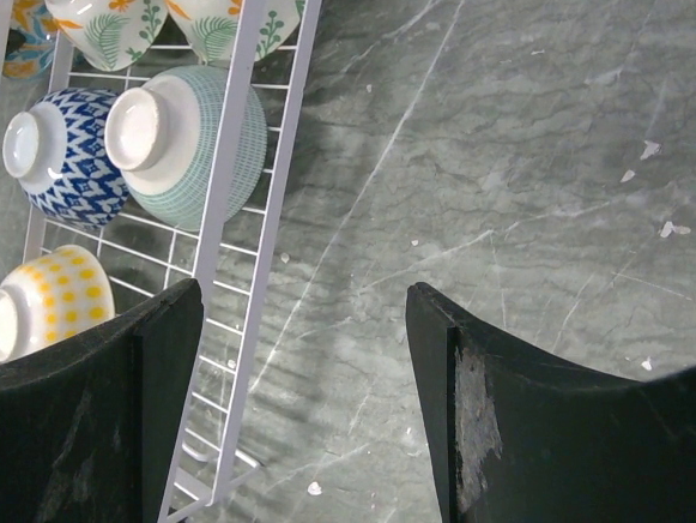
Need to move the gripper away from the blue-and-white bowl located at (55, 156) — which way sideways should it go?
right
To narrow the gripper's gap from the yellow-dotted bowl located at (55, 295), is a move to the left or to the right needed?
left
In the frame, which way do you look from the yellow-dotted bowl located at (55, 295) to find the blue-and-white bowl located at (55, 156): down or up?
up
